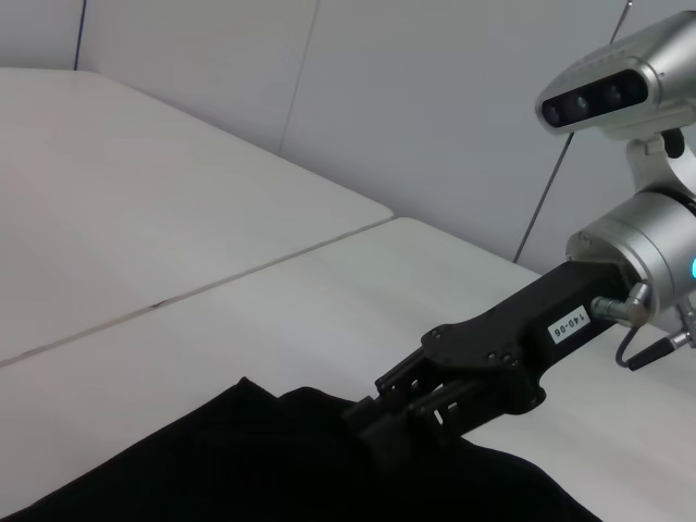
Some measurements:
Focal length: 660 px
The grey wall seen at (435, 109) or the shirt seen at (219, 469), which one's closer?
shirt
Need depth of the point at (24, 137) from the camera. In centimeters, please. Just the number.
73.7
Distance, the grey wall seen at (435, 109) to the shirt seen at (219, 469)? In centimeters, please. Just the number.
64.1
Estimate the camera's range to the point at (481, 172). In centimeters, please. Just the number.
88.0
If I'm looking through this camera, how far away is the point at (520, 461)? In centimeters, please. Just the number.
41.4
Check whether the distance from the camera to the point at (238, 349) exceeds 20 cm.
yes
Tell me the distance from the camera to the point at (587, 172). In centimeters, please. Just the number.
82.5
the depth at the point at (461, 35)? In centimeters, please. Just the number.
84.4
